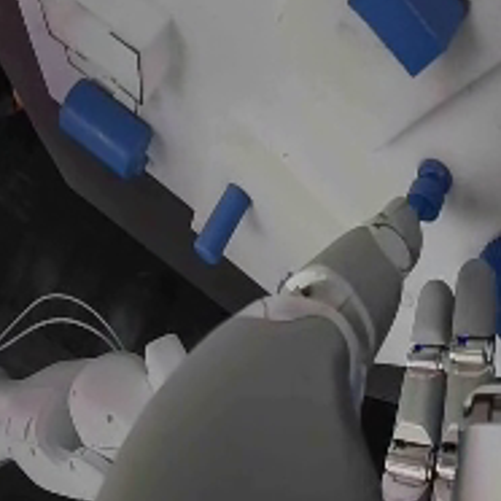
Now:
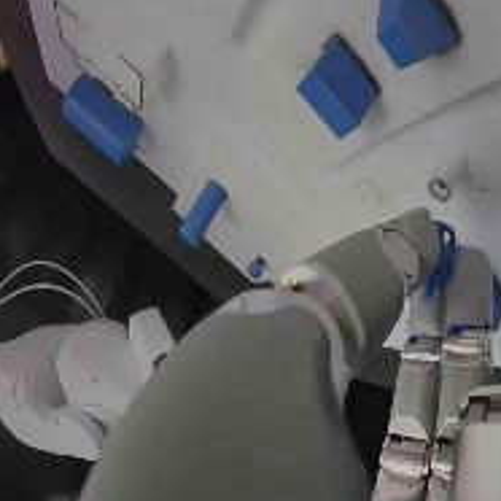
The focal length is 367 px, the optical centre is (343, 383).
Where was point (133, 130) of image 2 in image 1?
[139, 137]
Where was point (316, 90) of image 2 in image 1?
out of view
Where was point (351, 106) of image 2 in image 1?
[435, 18]
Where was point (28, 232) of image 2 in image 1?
[54, 270]
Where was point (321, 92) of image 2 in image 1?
out of view
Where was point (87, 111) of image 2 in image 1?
[86, 120]
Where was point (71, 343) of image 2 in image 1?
[84, 378]
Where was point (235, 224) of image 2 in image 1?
[261, 237]
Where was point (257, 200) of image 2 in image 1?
[287, 205]
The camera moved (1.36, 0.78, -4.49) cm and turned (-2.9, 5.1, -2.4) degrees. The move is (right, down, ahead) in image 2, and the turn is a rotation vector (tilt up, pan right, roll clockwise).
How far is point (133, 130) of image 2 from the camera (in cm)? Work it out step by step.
Same point in image 1: (139, 137)
Lens distortion: too large to triangulate
Depth ≈ 21.6 cm
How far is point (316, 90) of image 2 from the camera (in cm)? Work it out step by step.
Same point in image 1: out of view, so can't triangulate
Depth ≈ 9.9 cm
